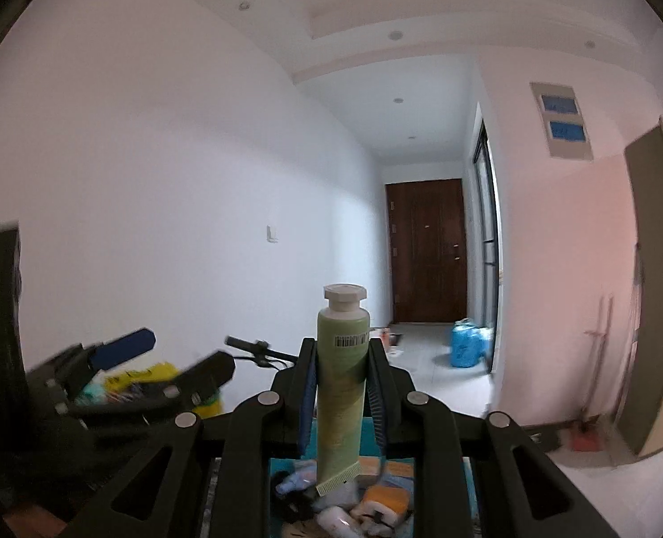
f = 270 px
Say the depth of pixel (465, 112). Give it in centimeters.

~207.6 cm

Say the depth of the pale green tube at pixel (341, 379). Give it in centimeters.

~10.2 cm

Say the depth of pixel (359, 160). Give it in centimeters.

~292.3 cm

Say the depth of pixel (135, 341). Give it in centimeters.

~15.7 cm

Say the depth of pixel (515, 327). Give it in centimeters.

~120.0 cm

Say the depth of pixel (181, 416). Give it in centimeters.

~6.4 cm

